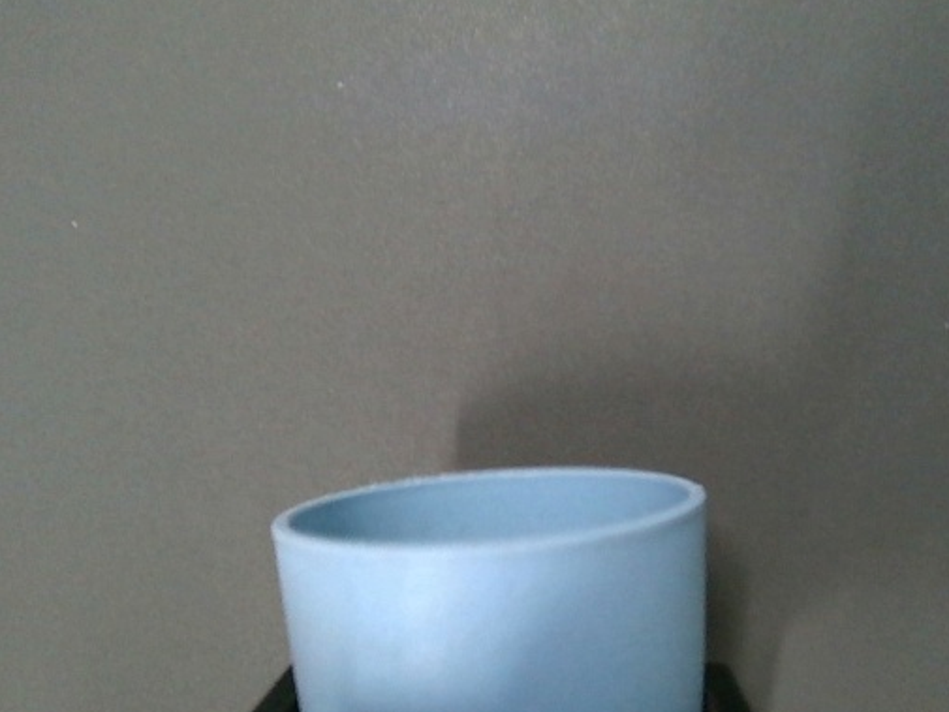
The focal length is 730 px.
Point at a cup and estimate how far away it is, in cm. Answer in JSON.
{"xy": [497, 626], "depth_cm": 10.2}
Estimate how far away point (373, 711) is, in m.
0.11
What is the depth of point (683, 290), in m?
0.18
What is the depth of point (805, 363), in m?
0.18
